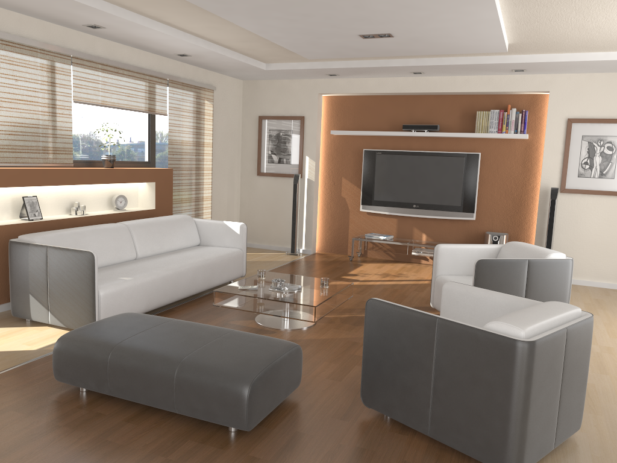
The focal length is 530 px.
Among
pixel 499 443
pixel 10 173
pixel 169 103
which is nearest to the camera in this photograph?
pixel 499 443

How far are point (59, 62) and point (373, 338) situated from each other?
399 cm

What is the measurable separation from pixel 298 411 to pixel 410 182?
492 cm

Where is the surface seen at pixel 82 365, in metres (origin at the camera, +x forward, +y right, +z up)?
(2.94, -1.24, -0.74)

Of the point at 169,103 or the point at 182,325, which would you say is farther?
the point at 169,103

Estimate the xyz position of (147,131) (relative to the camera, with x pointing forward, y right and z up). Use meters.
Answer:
(6.51, -1.96, 1.21)

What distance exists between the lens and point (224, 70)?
7119mm

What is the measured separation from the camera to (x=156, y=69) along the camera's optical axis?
6.21 meters

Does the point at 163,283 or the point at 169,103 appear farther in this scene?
the point at 169,103

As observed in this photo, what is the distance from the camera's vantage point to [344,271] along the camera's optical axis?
265 inches

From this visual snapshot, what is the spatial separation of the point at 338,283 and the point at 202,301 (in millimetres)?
1340

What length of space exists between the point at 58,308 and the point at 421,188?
488cm

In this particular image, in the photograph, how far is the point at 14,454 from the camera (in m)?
2.42

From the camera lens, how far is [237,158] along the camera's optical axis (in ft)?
26.5

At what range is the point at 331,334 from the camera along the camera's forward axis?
4269 millimetres

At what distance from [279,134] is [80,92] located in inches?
126

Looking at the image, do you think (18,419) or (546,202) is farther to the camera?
(546,202)

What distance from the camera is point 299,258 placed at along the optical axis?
24.4ft

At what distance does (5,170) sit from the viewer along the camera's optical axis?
14.6ft

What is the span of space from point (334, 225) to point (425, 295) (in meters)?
2.56

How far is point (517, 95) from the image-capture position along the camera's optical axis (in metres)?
6.79

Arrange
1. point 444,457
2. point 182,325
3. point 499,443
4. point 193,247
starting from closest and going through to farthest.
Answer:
point 499,443 → point 444,457 → point 182,325 → point 193,247

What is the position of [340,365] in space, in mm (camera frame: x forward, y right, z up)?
(3648, 216, -911)
